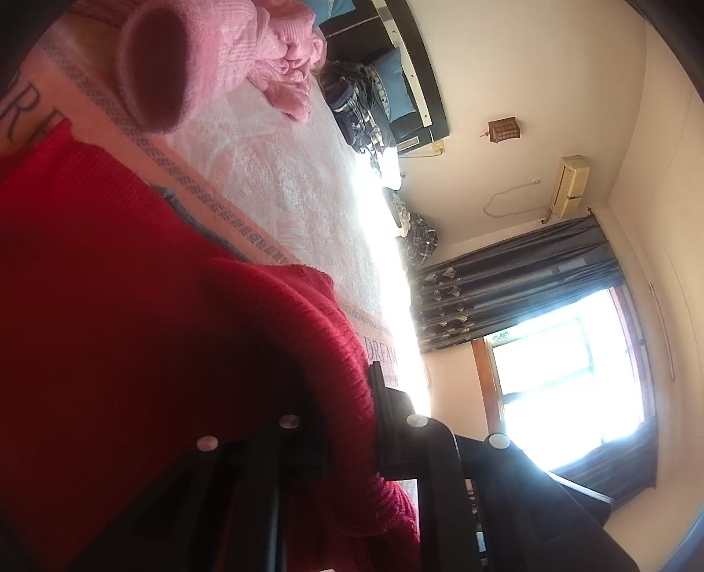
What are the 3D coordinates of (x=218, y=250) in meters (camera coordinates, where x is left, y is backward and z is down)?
(0.100, -0.184, -0.036)

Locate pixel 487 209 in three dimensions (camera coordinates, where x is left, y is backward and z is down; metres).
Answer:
(-1.361, -2.342, -0.895)

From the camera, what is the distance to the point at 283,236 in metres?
0.300

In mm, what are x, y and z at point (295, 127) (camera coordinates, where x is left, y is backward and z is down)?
(107, -432, -326)

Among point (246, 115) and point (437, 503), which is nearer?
point (437, 503)

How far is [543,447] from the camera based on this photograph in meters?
1.856

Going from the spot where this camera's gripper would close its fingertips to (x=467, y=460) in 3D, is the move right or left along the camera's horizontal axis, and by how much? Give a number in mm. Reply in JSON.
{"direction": "right", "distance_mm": 34}

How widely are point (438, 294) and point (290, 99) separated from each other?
257.1 cm

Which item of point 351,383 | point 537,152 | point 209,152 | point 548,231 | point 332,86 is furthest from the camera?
point 548,231

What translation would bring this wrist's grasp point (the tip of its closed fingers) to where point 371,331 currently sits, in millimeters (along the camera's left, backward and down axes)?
(-38, -380, 26)

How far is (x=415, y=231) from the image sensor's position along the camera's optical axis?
7.409ft

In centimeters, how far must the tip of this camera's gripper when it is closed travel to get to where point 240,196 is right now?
20.4

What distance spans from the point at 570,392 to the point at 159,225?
9.987 ft

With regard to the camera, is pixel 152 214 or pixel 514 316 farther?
pixel 514 316

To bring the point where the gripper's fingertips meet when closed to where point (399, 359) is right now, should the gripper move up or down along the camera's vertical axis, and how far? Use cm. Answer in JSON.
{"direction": "down", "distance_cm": 11.5}

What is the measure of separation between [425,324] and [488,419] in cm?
115.1

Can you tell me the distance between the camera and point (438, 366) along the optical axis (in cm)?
252.0

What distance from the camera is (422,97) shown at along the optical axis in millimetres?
1247

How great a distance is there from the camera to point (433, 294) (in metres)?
2.732

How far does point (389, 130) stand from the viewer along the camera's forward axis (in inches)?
45.63

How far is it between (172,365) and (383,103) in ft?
4.712

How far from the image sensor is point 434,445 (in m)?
0.065

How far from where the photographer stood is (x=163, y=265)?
0.133 meters

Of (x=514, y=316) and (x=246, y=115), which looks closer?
(x=246, y=115)

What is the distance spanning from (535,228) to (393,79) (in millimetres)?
2396

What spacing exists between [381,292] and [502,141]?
187.1 cm

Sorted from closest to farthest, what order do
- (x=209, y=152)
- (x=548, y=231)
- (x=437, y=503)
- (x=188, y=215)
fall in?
1. (x=437, y=503)
2. (x=188, y=215)
3. (x=209, y=152)
4. (x=548, y=231)
